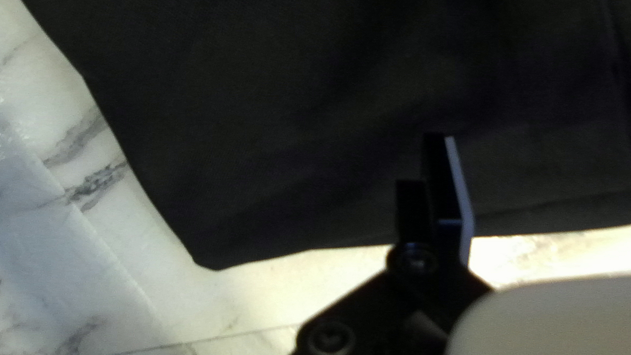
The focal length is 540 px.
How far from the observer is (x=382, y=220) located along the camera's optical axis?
0.670 ft

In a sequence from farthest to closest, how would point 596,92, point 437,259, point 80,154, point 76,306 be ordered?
1. point 76,306
2. point 80,154
3. point 596,92
4. point 437,259

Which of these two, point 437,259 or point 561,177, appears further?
point 561,177

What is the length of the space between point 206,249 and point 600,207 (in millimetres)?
157

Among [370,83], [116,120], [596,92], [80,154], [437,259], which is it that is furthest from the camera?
[80,154]

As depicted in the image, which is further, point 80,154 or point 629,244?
point 80,154

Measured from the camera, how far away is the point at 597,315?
0.069 meters

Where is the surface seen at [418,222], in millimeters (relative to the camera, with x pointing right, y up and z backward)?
(23, -10, -118)

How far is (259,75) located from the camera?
18.9 centimetres

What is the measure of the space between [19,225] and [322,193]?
0.179 metres

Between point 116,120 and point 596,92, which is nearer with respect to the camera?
point 596,92

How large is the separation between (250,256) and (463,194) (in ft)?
0.443

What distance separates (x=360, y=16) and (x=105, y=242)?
18.3 cm

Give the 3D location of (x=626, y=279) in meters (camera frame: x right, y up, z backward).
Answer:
(0.044, -0.015, -0.073)

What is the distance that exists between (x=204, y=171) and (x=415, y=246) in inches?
5.21

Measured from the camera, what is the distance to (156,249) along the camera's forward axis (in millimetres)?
274

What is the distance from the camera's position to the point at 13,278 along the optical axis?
32.6 cm

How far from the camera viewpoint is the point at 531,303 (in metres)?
0.072

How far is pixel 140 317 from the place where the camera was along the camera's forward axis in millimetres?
308

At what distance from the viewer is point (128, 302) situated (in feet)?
0.996

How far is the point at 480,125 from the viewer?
0.173 m

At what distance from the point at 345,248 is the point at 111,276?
0.141 meters

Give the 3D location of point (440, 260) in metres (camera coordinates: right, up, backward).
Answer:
(0.024, -0.016, -0.101)
